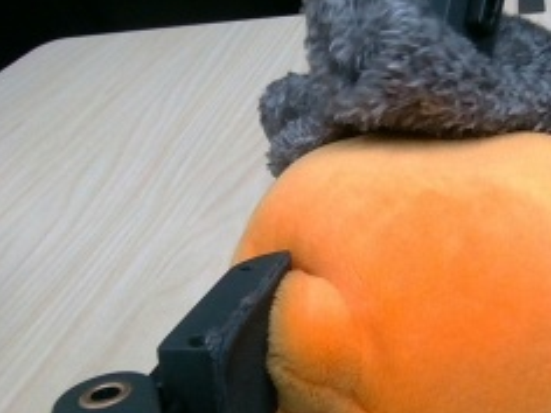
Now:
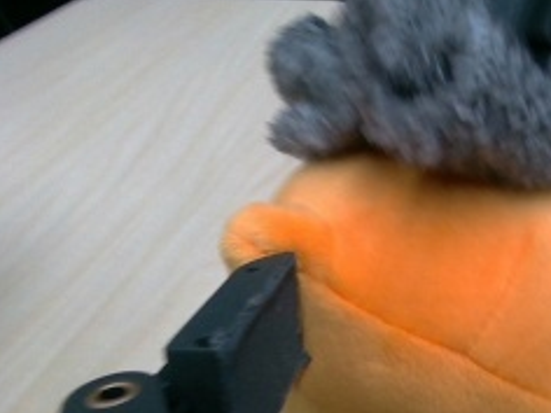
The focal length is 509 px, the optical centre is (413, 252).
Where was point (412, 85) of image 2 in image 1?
moved
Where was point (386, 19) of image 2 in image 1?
moved
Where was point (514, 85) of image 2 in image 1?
moved
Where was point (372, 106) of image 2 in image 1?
moved
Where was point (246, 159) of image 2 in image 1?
[199, 183]
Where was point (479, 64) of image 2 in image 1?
moved
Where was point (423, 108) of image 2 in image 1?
moved
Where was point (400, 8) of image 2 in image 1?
moved
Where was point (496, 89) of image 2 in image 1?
moved
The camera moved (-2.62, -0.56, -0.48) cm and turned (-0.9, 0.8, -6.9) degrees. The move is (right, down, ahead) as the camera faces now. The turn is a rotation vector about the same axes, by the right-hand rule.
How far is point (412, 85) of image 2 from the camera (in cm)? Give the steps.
Match in image 1: it moved, so can't triangulate
Depth: about 10.6 cm
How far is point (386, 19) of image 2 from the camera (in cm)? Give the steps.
Match in image 1: it moved, so can't triangulate
Depth: about 10.8 cm
